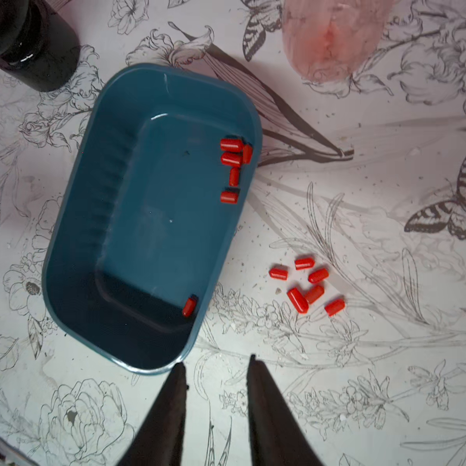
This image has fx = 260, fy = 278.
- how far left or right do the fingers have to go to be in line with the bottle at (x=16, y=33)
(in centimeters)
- 20.7cm to the left
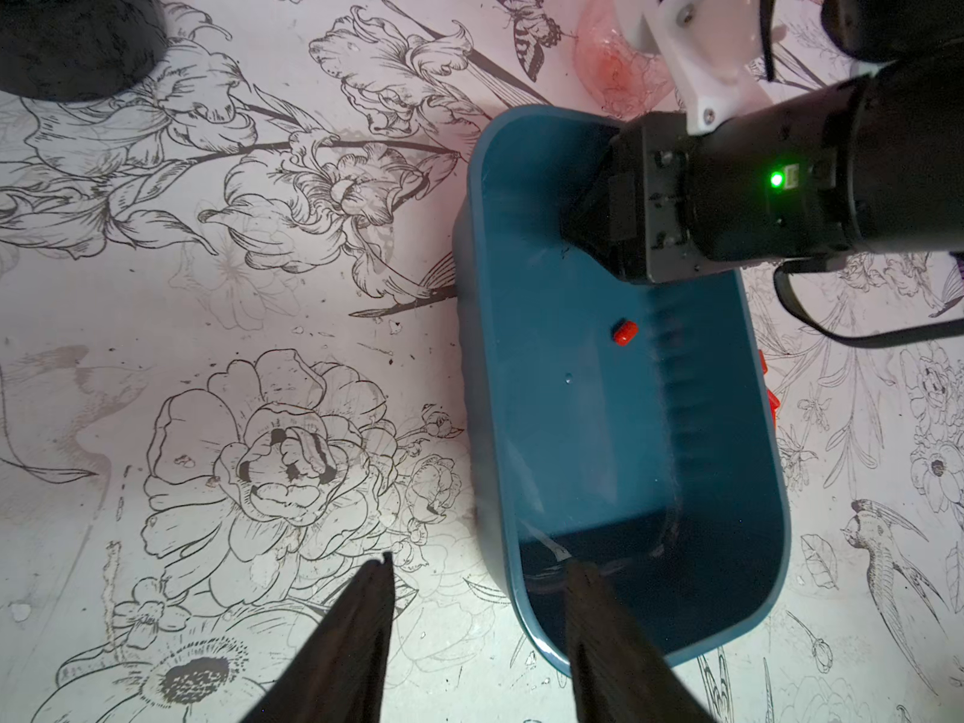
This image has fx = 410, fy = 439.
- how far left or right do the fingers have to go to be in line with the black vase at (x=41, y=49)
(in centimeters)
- 16.9cm to the left
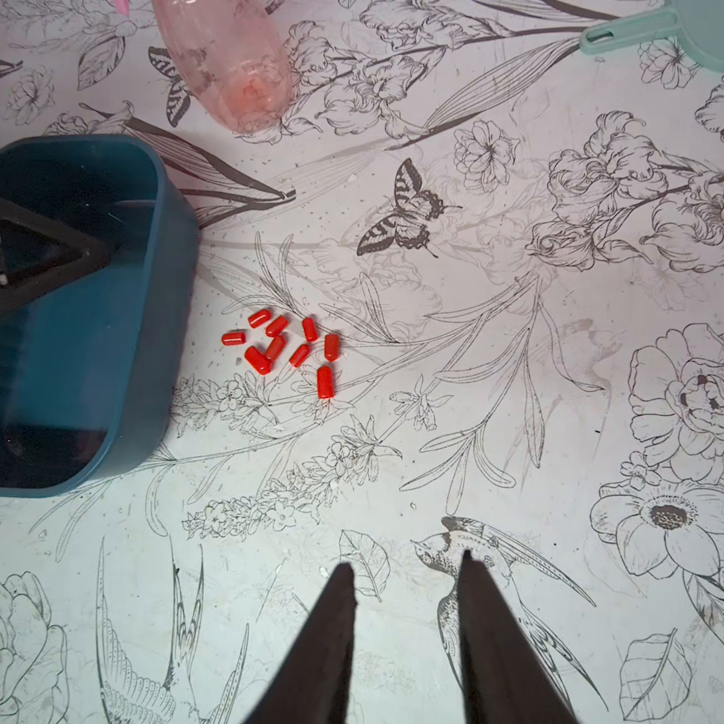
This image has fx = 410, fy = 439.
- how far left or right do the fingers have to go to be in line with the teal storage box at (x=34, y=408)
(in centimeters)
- 31.2cm to the left
